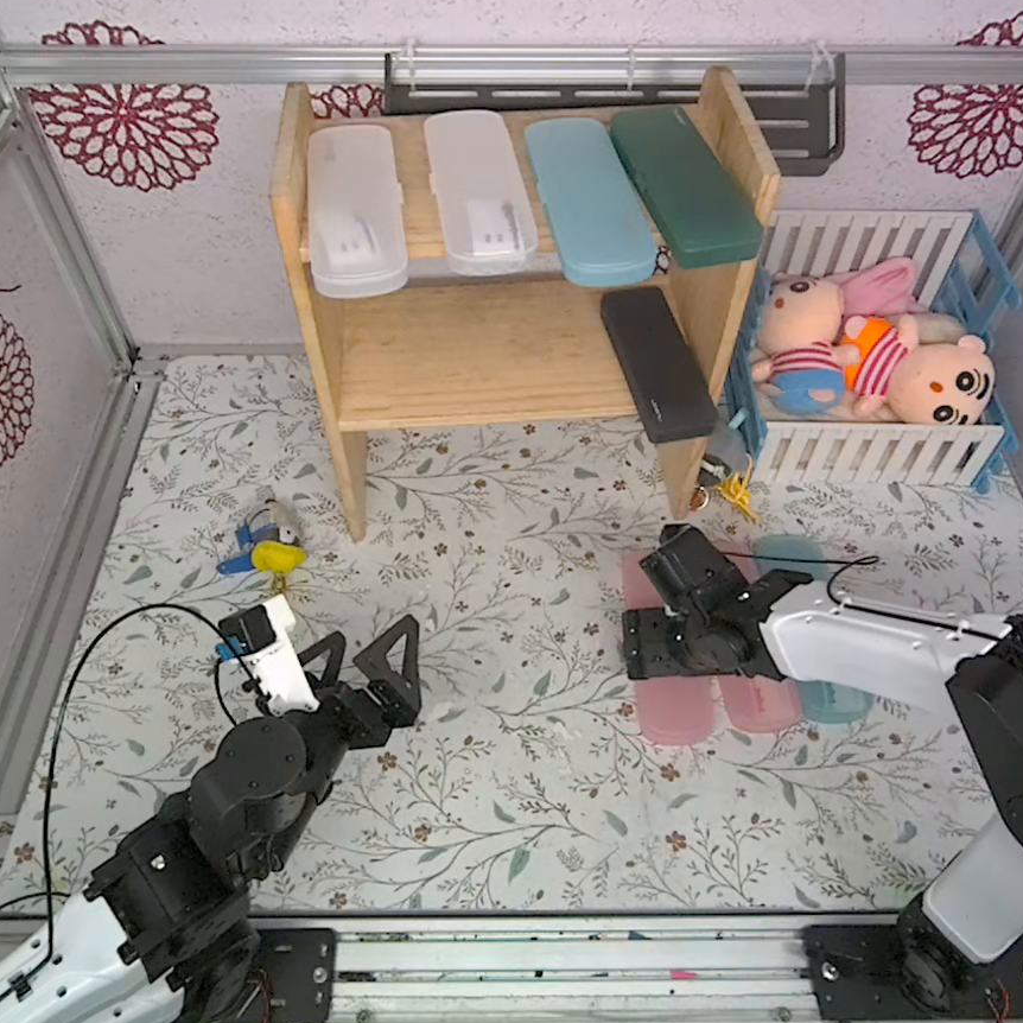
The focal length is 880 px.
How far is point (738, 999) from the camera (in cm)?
74.7
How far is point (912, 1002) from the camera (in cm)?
73.2
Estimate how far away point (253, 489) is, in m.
1.091
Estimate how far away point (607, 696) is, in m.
0.920
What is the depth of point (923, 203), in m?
1.128
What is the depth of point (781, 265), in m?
1.162
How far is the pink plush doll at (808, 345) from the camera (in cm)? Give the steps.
Edge pixels: (808, 277), (808, 413)
Physical size ≈ 16.8 cm
Size in pixels = 413 − 277 = 136 px
Depth = focal length × physical size ÷ size in pixels = 880 × 16.8 ÷ 136 = 108.7 cm
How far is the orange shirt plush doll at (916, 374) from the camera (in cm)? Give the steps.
Edge pixels: (916, 323), (916, 425)
Physical size ≈ 12.6 cm
Size in pixels = 425 − 323 = 102 px
Depth = focal length × physical size ÷ size in pixels = 880 × 12.6 ÷ 102 = 108.7 cm
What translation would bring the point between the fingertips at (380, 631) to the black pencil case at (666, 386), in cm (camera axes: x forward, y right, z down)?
12.0, 27.2, -22.0
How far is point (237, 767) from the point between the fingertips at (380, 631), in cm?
21.6
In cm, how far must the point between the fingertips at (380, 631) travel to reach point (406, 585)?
23.7
